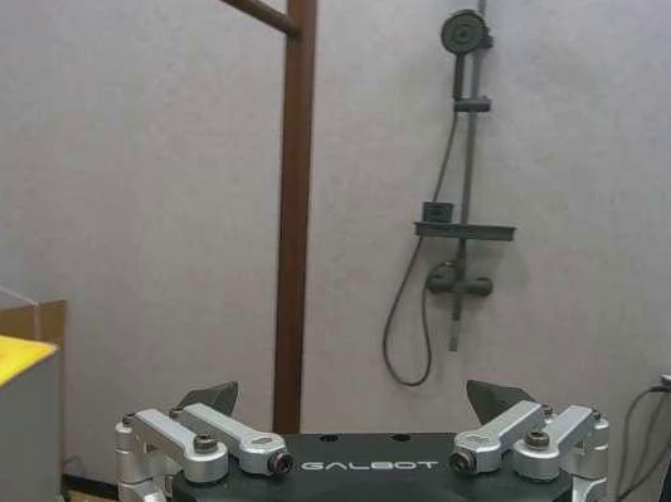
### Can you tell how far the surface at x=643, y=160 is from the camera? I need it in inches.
54.2 inches

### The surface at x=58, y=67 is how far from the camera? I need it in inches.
71.8 inches

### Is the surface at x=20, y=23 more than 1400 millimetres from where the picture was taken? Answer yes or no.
yes

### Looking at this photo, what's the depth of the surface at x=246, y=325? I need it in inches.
65.9 inches

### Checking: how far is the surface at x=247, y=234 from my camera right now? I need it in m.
1.663 metres

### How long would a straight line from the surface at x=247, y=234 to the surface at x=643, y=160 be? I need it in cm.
119.4 centimetres

